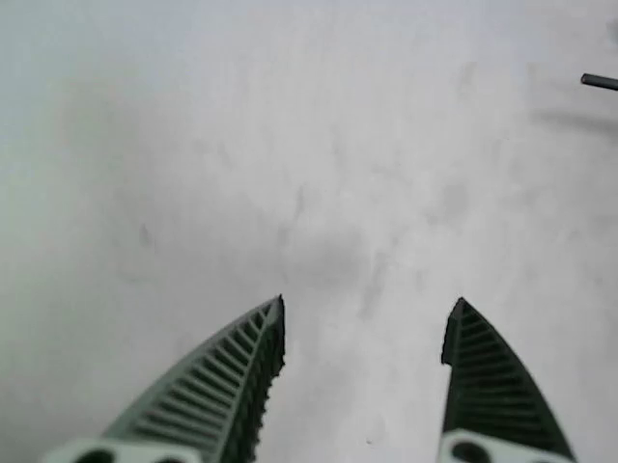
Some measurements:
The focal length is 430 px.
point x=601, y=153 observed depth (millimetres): 163
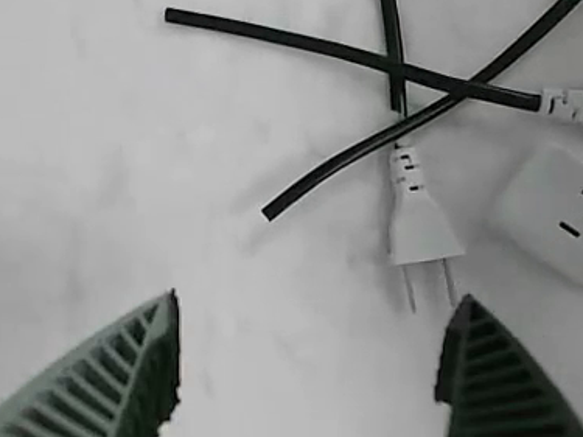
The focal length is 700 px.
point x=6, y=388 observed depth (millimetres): 237
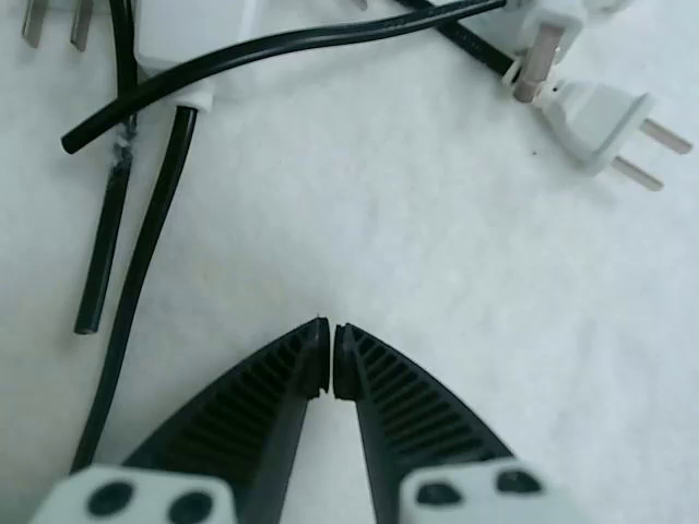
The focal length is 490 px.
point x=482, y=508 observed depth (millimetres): 71
